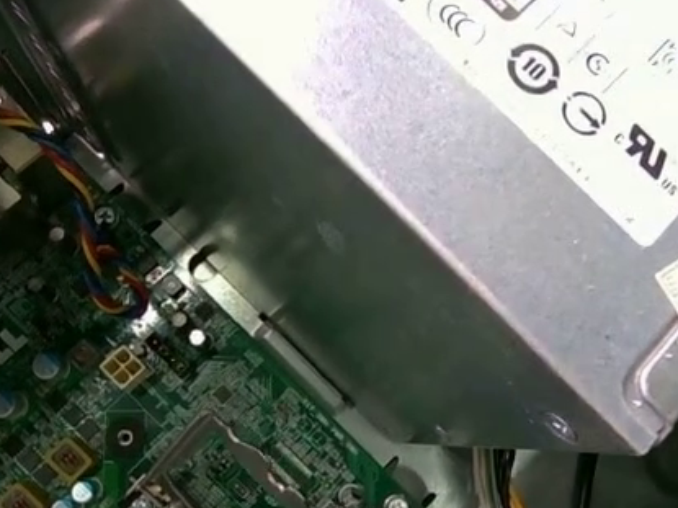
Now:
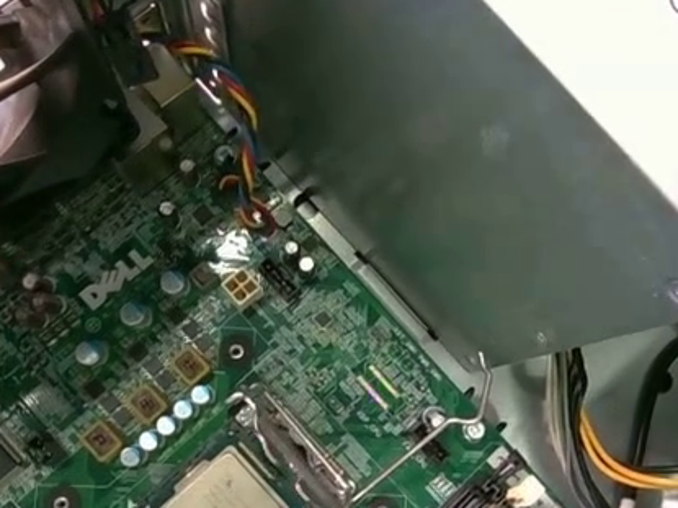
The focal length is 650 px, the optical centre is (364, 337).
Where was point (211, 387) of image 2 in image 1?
[98, 480]
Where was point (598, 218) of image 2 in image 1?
[453, 333]
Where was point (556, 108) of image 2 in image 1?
[374, 214]
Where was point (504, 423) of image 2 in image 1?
[432, 495]
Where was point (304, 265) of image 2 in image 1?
[195, 338]
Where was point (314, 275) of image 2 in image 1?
[210, 346]
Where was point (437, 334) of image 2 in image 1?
[352, 399]
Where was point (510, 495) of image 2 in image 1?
out of view
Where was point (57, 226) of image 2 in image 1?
out of view
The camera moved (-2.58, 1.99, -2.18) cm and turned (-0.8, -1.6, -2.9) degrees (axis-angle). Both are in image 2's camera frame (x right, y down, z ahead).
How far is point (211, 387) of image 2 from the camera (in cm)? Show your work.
In image 1: (98, 480)
Lens distortion: small
Corrected for the turn = (98, 480) rotated by (0.8, 1.6, 2.9) degrees = (113, 456)
Parallax in x = 113 - 211 = -98 px
Pixels from centre = 113 - 364 = -251 px
Depth = (focal length * move right - pixels from centre * move ahead) / parallax = (650 * (-2.58) - (-251) * (-2.18)) / (-98) = (-1677 - 547.18) / (-98) = -2224.18 / (-98) = 22.7 cm
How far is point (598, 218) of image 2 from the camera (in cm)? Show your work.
In image 1: (453, 333)
Lens distortion: small
Corrected for the turn = (453, 333) rotated by (0.8, 1.6, 2.9) degrees = (472, 329)
Parallax in x = 472 - 598 = -126 px
Pixels from centre = 472 - 364 = 108 px
Depth = (focal length * move right - pixels from centre * move ahead) / parallax = (650 * (-2.58) - 108 * (-2.18)) / (-126) = (-1677 - (-235.44)) / (-126) = -1441.56 / (-126) = 11.4 cm
